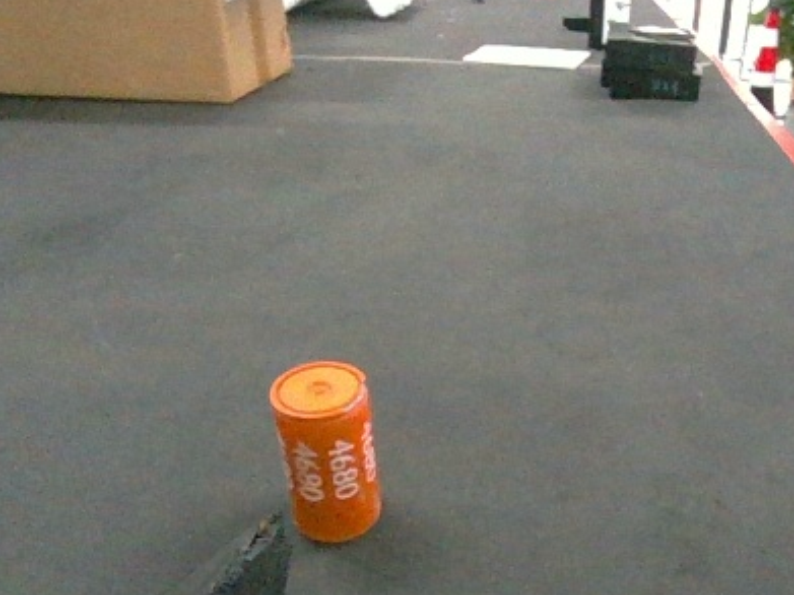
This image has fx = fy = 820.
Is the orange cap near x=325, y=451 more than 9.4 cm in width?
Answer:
Nope
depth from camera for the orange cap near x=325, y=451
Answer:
37.8 cm
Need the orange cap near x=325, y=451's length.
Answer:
9.1 cm
